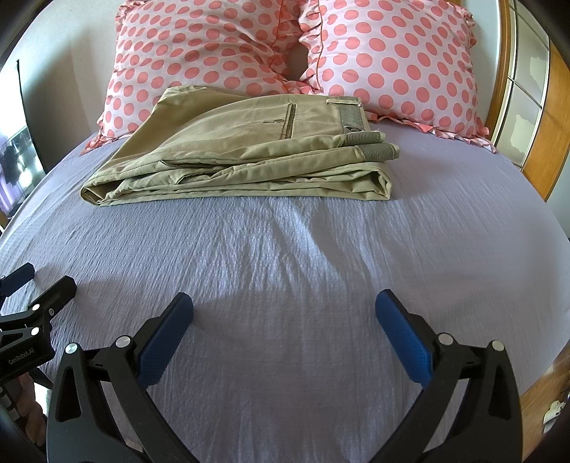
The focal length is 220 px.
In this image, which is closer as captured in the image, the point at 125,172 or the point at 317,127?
the point at 125,172

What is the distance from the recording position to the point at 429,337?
64 millimetres

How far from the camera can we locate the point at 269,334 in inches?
4.07

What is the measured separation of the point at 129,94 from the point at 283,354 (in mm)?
504

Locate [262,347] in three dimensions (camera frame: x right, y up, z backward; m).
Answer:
(-0.011, -0.058, -0.099)

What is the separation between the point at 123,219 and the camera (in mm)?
164

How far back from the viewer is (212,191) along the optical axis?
179mm

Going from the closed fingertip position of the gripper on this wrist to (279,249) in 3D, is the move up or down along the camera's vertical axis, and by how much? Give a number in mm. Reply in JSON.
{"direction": "up", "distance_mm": 25}

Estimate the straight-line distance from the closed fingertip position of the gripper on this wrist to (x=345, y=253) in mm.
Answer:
45

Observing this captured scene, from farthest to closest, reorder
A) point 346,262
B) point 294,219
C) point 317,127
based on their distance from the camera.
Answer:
point 317,127 > point 294,219 > point 346,262

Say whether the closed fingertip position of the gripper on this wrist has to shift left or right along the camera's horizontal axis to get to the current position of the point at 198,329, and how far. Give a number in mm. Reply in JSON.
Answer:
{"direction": "left", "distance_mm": 48}

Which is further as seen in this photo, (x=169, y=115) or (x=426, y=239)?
(x=169, y=115)

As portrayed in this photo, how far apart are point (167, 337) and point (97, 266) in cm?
11.4

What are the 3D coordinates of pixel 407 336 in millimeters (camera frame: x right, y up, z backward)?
(50, -43, -72)

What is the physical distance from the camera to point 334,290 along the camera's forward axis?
120mm

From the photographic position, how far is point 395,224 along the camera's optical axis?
15.6 cm

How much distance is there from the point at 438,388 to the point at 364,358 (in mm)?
56

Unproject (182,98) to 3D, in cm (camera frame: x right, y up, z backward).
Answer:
(-15.8, 20.4, -26.6)

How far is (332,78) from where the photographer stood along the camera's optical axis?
312 millimetres

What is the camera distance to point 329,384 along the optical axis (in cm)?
8.5

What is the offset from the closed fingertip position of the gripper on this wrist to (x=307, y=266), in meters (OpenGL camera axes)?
(0.013, 0.015, -0.003)

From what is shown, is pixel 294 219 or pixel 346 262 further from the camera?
pixel 294 219

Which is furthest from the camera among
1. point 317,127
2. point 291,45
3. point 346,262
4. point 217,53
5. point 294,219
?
point 291,45

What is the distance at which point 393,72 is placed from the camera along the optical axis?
265mm

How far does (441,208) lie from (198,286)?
21.4 cm

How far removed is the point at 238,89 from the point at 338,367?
410 millimetres

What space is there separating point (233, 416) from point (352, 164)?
0.191 m
